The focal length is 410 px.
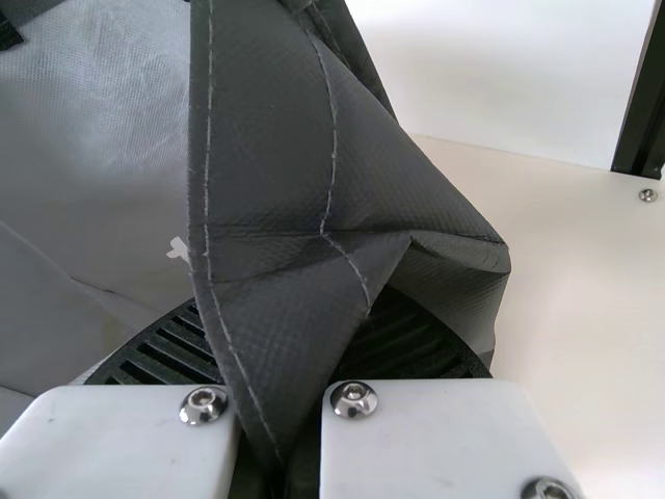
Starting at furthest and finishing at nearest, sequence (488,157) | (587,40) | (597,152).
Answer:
(488,157), (597,152), (587,40)

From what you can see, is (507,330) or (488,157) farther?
(488,157)

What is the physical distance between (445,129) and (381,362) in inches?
17.24

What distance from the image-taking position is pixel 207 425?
6.3 centimetres

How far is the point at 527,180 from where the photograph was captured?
1.401 ft

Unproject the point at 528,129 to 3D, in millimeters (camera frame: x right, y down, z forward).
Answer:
(194, -119, 403)

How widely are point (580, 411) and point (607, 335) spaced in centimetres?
6.8

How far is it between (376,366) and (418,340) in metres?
0.012

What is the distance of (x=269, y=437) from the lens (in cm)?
6.6

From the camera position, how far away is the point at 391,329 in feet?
0.292

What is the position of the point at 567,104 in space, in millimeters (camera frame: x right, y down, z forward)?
(205, -126, 352)

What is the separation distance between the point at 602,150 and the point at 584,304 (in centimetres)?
14.7

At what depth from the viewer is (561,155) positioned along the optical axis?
1.354 ft

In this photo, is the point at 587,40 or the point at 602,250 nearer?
the point at 587,40

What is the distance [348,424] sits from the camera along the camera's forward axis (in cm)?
6.3

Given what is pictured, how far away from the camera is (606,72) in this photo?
0.308 metres

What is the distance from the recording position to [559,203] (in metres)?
0.403

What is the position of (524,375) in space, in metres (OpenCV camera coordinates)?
(0.166, 0.110, 0.352)

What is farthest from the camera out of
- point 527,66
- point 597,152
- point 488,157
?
point 488,157

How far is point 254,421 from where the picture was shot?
66mm

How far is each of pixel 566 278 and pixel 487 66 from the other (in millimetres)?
204

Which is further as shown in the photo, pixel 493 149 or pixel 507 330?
pixel 493 149

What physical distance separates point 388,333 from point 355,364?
1.1 centimetres
